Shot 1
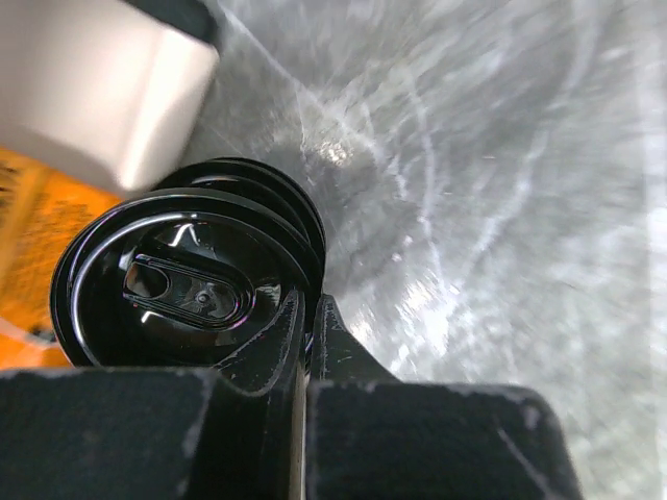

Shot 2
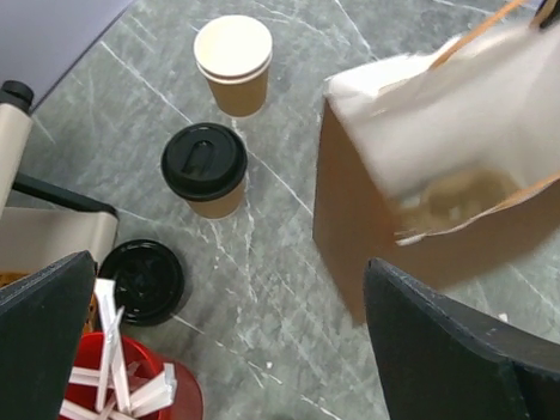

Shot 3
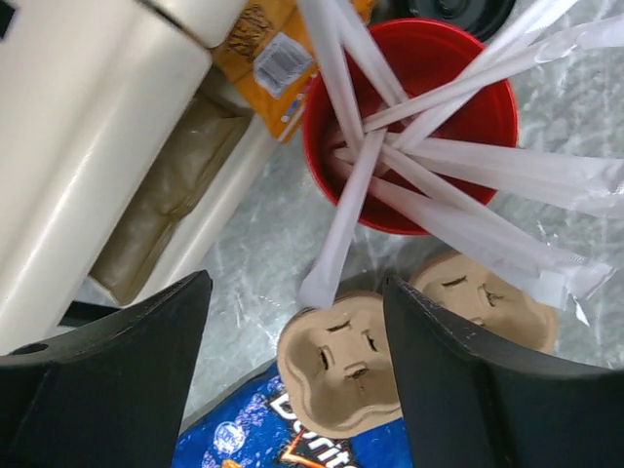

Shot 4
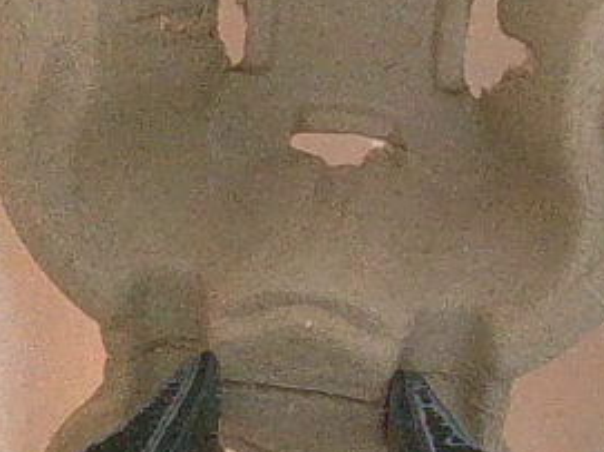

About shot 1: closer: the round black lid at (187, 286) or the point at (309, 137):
The round black lid at (187, 286).
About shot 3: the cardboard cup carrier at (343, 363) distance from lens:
34 cm.
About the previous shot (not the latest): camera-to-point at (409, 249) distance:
35 cm.
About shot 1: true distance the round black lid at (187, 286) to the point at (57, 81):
12 cm.
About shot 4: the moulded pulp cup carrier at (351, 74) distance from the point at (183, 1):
3 cm.
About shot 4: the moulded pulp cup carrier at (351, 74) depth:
15 cm.
